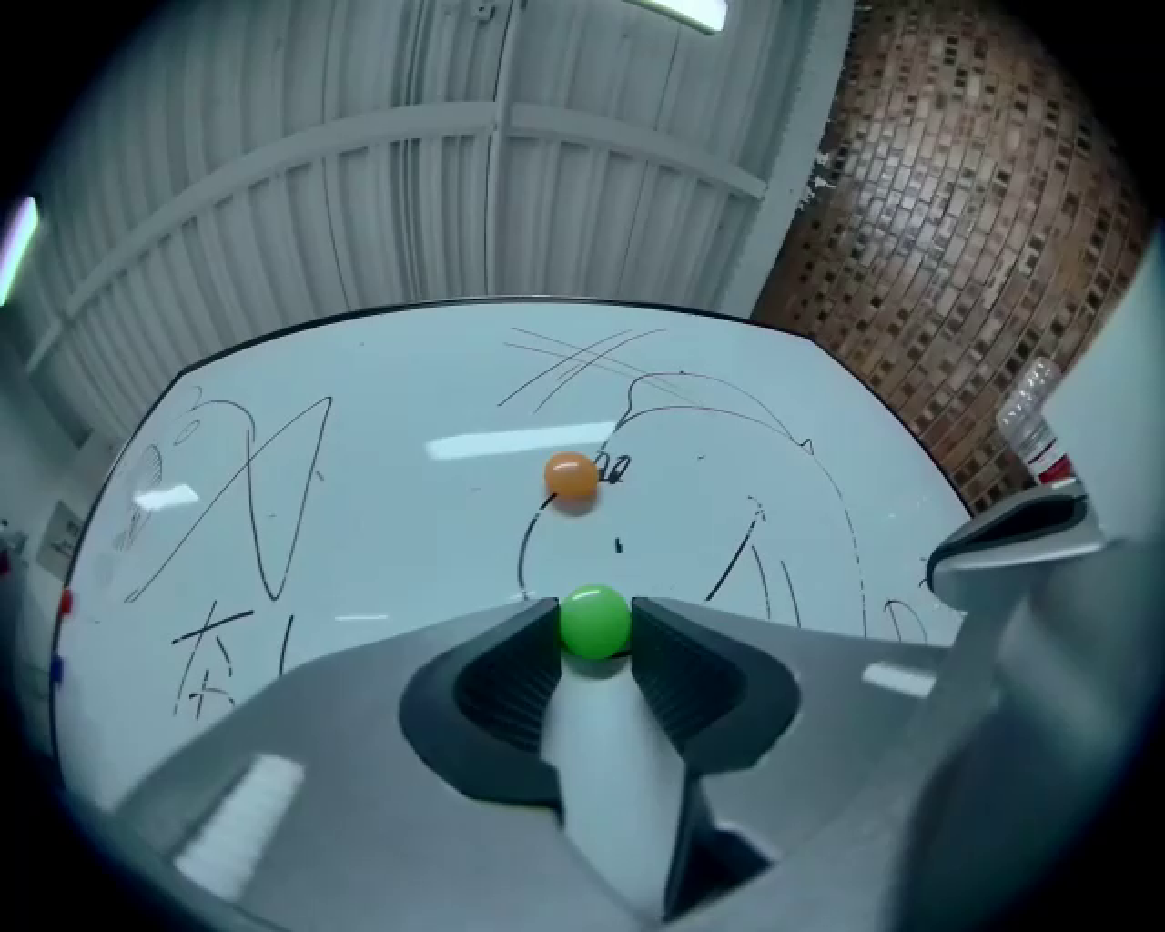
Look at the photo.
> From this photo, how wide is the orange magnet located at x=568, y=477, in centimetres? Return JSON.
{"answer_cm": 2.8}
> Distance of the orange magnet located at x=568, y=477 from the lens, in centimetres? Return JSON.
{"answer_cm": 14.2}
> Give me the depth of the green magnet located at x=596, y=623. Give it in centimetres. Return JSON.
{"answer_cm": 11.0}
